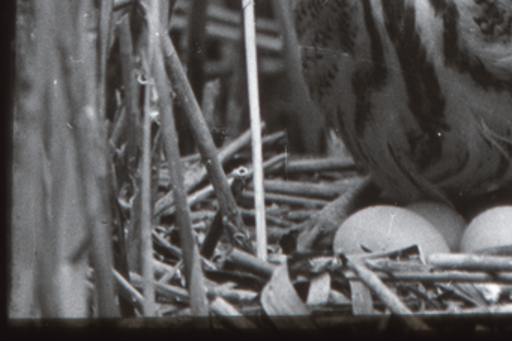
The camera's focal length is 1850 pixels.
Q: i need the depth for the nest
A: 83.1 centimetres
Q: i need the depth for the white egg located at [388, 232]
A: 88.3 centimetres
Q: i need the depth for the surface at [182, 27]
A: 100.4 centimetres
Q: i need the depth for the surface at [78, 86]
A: 74.8 centimetres
